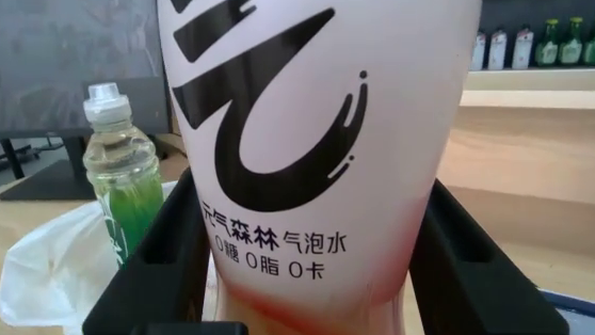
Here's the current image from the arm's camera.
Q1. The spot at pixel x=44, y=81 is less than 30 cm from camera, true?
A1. No.

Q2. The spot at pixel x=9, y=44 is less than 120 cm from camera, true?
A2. Yes.

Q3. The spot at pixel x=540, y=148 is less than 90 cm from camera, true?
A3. Yes.

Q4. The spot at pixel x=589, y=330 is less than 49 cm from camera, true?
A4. Yes.

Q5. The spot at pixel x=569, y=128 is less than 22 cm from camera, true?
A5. No.

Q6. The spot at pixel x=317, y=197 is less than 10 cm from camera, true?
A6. Yes.

